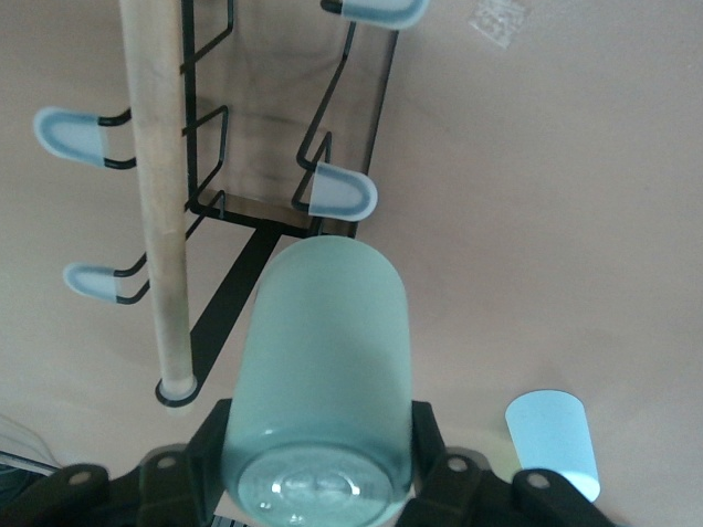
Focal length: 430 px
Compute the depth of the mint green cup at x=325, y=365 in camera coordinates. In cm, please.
12.4 centimeters

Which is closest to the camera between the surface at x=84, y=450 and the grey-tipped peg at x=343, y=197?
the grey-tipped peg at x=343, y=197

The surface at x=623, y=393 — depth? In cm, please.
40.2 centimeters

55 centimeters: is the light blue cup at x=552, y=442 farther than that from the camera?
no

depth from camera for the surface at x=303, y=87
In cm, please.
28.3 centimeters

